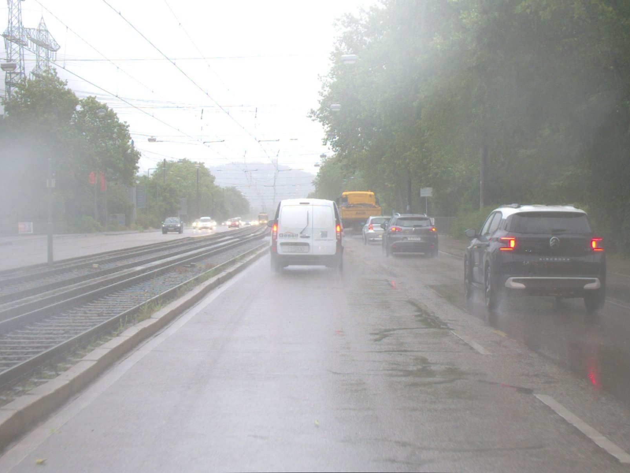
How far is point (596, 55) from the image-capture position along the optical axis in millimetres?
37426

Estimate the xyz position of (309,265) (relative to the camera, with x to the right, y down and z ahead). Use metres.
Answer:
(-0.13, 0.67, 31.26)

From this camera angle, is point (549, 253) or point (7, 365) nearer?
point (7, 365)

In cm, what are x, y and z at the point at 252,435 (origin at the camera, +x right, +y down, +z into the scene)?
(-41, 130, 892)

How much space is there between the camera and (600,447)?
868 cm

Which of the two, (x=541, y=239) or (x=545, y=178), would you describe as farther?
(x=545, y=178)

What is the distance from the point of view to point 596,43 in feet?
125

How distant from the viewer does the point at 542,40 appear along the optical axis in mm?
40852

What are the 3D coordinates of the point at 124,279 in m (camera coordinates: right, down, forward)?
(-4.61, 1.03, 32.68)

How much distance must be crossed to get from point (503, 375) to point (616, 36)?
24.7 metres

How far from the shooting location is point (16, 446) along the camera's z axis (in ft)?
27.3

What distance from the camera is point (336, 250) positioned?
31.2m

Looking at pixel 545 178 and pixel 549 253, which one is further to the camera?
pixel 545 178

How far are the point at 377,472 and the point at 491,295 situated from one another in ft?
46.8

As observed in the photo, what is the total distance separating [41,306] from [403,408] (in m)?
14.8

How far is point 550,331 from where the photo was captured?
19447 millimetres

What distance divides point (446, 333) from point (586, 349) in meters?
4.19

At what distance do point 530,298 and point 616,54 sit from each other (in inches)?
682

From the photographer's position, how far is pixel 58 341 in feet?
57.6

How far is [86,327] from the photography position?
64.1 ft

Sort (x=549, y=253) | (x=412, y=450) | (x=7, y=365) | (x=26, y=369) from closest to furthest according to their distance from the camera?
(x=412, y=450)
(x=26, y=369)
(x=7, y=365)
(x=549, y=253)

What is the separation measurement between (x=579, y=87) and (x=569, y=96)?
2.92m

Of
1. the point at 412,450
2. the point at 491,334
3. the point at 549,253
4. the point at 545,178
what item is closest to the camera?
the point at 412,450
